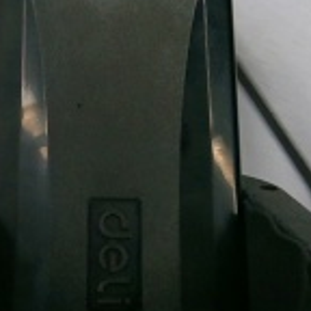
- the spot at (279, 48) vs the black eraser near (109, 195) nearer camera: black eraser near (109, 195)
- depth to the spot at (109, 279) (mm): 75
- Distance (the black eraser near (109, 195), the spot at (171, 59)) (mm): 27
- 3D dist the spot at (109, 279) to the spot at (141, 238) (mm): 8
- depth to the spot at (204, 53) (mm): 87
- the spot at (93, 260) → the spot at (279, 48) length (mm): 91
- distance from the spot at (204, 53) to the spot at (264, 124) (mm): 50
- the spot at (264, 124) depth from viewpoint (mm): 131
